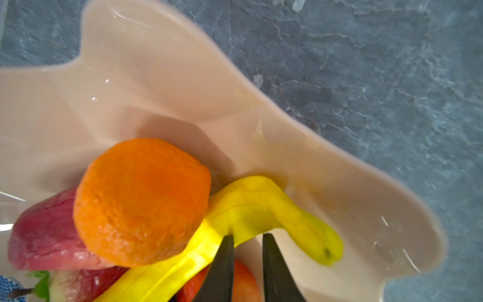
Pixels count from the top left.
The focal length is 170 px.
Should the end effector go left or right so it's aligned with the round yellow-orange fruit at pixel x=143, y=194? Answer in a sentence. To center on the round yellow-orange fruit at pixel x=143, y=194, the arm must translate left.
